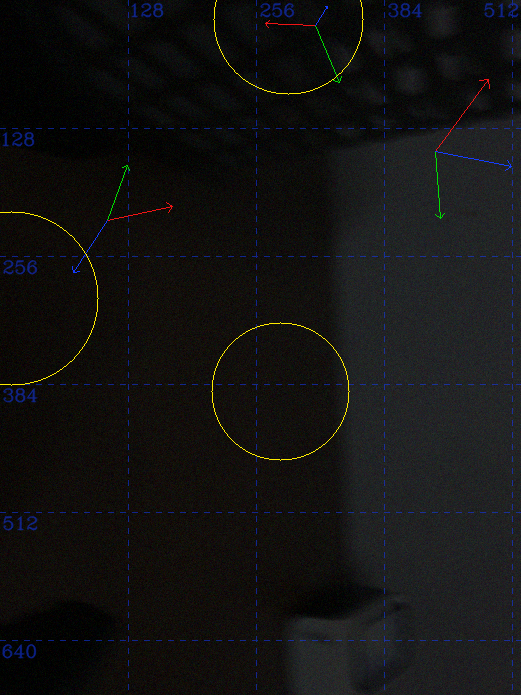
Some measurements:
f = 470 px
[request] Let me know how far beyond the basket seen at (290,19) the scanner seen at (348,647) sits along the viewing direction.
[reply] 23.1 cm
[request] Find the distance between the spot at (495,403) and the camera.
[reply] 50.6 cm
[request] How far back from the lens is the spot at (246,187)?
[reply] 45.6 cm
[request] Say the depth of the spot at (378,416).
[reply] 57.8 cm
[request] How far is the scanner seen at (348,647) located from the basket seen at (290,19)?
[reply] 48.2 cm
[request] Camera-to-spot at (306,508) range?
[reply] 50.8 cm
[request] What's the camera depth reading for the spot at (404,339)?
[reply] 56.4 cm
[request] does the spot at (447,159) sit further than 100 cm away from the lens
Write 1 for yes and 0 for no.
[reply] 0
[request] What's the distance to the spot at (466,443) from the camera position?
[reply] 52.0 cm
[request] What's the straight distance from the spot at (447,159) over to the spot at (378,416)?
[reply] 30.7 cm
